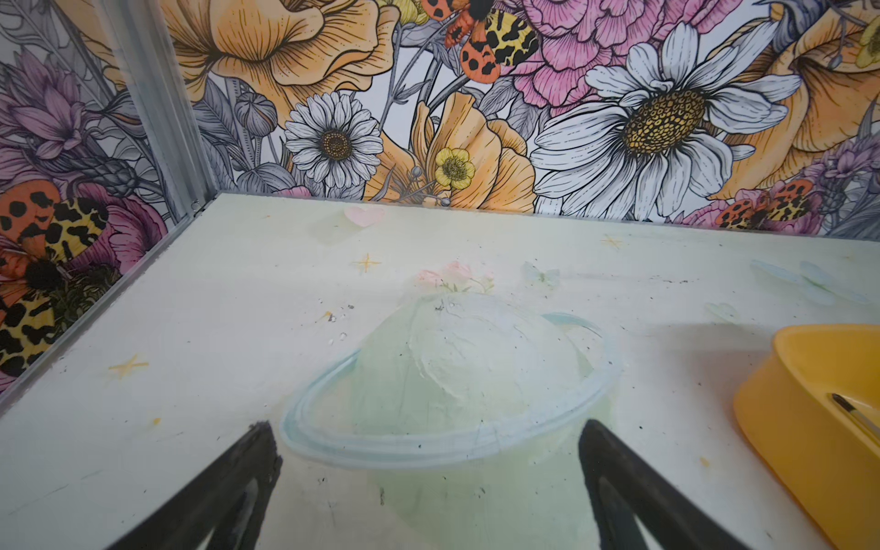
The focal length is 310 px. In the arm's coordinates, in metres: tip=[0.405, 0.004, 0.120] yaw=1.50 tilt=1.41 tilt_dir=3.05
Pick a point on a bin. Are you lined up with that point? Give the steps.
Bin: pixel (780, 429)
Where the gripper would land if it went straight down: below the image
Gap right in the image: about 0.237 m
Gap up in the image: about 0.054 m
Image right, in the arm's axes = (cos(yaw), sin(yaw)) = (cos(1.50), sin(1.50)) = (0.071, 0.997)
Image up, in the arm's axes = (-sin(yaw), cos(yaw)) = (-0.997, 0.071)
Move = gap right * image right + gap up * image up = 0.237 * (0.071, 0.997) + 0.054 * (-0.997, 0.071) = (-0.037, 0.240) m
New position = tip + move = (0.405, 0.004) + (-0.037, 0.240) = (0.368, 0.244) m
Distance to move = sqrt((-0.037)^2 + 0.240^2) = 0.243 m
Lined up (within 0.02 m)? 0.243 >= 0.02, so no
